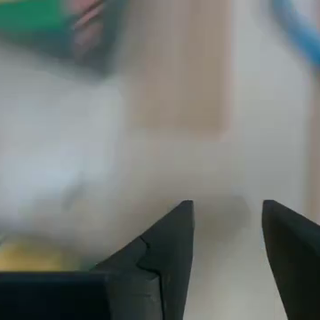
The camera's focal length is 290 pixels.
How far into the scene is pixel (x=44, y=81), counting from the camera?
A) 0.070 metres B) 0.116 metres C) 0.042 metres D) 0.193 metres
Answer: B
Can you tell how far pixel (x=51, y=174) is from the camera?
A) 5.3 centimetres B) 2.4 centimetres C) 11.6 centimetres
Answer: C
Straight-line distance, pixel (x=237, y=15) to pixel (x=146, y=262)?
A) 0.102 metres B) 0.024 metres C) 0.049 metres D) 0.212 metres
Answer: A
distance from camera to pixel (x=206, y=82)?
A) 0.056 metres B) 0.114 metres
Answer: B
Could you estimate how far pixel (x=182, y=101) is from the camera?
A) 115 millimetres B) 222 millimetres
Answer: A
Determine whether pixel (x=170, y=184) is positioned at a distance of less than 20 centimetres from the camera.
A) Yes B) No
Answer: A
